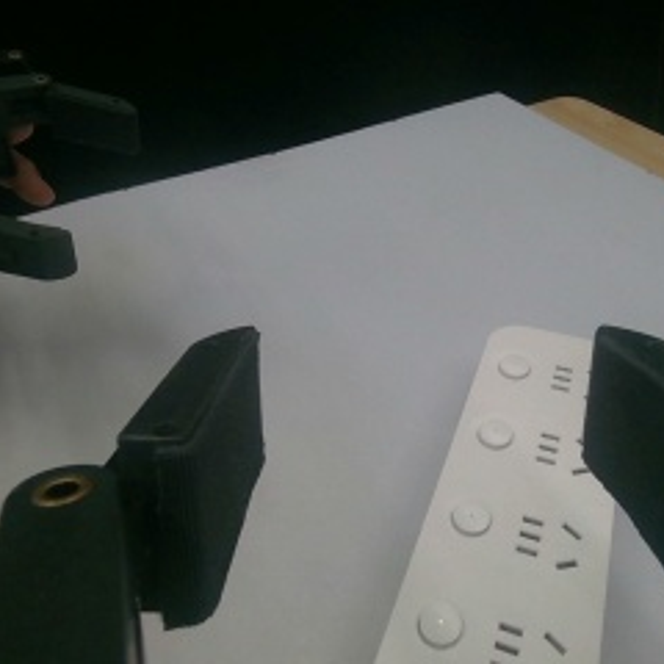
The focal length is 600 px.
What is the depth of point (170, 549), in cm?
6.8
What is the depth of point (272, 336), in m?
0.358
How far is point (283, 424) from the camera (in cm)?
30.8
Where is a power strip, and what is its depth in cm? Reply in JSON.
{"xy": [499, 601], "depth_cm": 20.6}
